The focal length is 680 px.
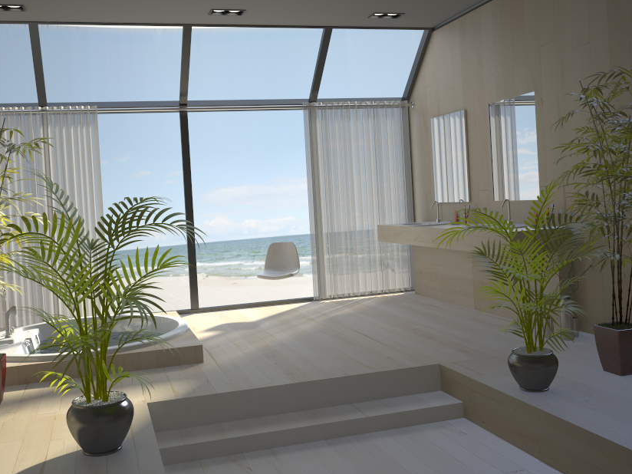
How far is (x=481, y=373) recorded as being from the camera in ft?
13.5

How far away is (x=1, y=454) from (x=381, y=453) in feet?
6.15

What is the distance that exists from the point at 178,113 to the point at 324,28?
1088 cm

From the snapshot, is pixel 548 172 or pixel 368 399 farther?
pixel 548 172

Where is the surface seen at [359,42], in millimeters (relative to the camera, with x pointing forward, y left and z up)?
(17245, -1108, 4979)

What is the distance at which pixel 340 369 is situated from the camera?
4378 mm

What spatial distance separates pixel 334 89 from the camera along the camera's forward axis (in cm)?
1730

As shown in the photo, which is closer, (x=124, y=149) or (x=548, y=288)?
(x=548, y=288)

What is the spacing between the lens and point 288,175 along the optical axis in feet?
56.9

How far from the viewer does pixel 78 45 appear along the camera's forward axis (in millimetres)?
15943

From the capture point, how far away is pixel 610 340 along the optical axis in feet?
13.0

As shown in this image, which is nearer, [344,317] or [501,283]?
[501,283]

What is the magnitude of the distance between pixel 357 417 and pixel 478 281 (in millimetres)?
2631

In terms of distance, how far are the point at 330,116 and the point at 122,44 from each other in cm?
1097

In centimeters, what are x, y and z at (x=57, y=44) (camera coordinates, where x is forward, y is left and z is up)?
(1571, 614, 456)

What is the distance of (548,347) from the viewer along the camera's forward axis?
4708 mm

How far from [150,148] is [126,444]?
46.6 feet

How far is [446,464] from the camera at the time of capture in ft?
11.4

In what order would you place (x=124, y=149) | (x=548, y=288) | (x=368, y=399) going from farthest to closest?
1. (x=124, y=149)
2. (x=548, y=288)
3. (x=368, y=399)

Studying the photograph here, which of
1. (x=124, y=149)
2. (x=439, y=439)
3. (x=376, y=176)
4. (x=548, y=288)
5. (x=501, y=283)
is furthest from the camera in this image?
(x=124, y=149)

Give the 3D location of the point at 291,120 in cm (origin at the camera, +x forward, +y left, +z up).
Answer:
(1728, 62, 300)

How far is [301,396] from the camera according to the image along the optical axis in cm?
411

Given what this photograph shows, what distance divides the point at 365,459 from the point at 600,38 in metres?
3.23
